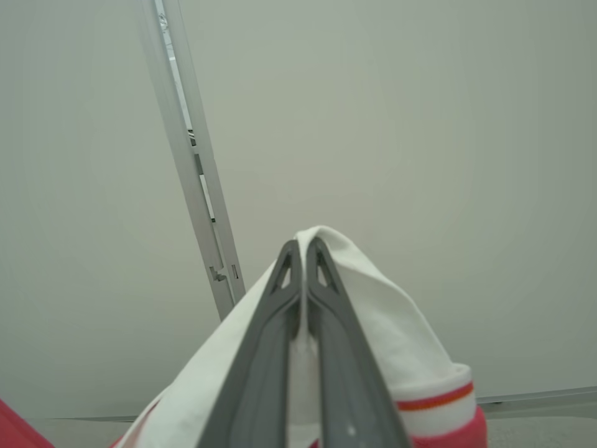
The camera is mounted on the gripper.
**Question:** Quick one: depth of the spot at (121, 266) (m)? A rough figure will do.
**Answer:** 0.70 m

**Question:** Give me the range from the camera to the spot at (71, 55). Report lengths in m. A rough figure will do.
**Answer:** 0.57 m

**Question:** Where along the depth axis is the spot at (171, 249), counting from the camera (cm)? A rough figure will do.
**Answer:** 68 cm

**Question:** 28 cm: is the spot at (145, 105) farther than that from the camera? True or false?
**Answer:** true

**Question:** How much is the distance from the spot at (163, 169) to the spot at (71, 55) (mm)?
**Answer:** 274 mm

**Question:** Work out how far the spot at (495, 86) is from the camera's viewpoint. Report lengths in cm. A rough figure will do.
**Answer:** 53 cm

